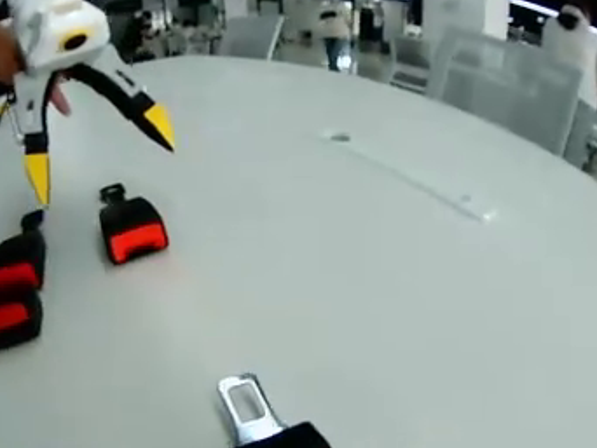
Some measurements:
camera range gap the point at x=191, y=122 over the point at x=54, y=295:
368 millimeters.
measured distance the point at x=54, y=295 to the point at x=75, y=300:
22 millimeters.
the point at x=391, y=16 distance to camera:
5224 millimeters.
